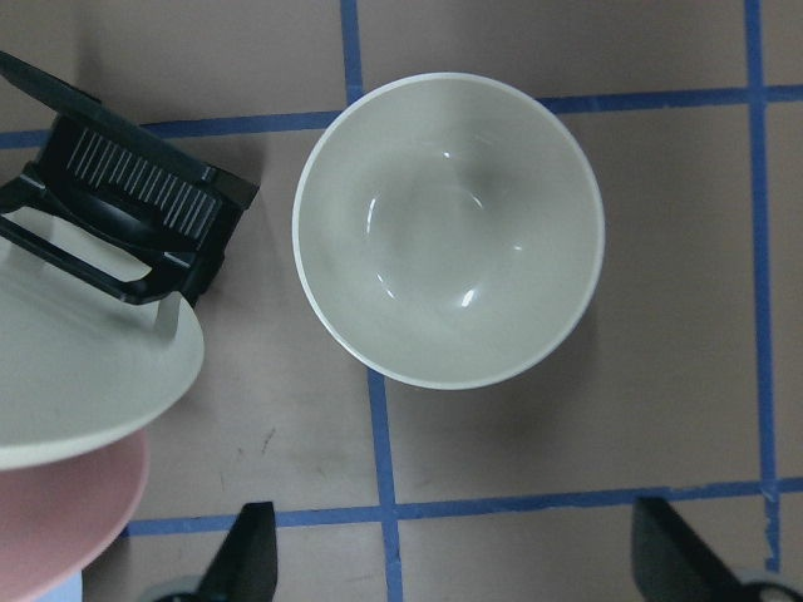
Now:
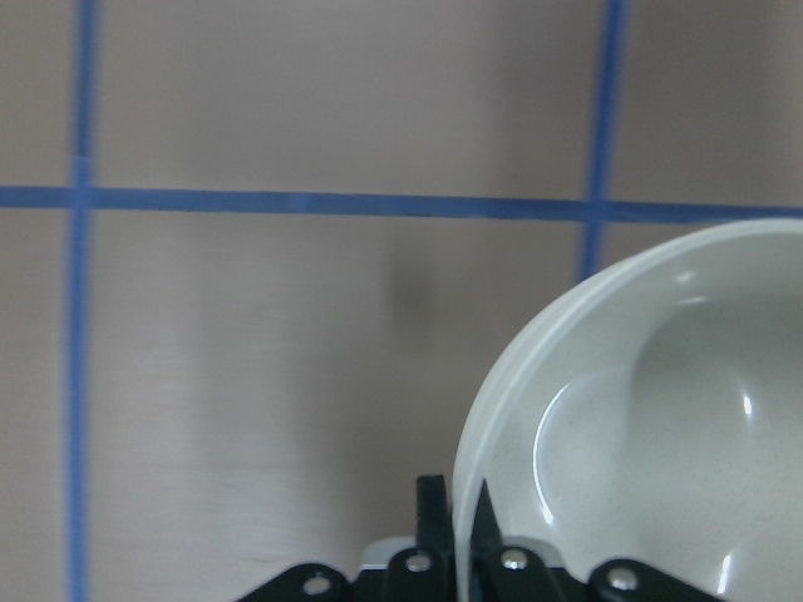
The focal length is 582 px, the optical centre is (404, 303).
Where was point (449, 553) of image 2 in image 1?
on the gripper
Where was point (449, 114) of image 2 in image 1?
out of view
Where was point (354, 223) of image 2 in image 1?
out of view
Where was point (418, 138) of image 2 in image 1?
out of view
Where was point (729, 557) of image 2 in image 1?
out of view
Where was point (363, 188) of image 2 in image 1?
out of view
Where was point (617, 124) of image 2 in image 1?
out of view
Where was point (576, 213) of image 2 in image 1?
out of view
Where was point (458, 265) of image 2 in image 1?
out of view
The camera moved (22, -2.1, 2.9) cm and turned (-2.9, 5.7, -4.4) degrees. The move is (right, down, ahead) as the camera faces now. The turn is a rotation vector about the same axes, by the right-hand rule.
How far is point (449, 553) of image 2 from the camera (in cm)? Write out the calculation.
Match in image 1: it moves with the camera, so can't triangulate
Depth by eye ≈ 12.2 cm
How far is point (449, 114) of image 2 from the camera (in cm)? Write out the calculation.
Match in image 1: out of view, so can't triangulate
Depth by eye ≈ 27.6 cm
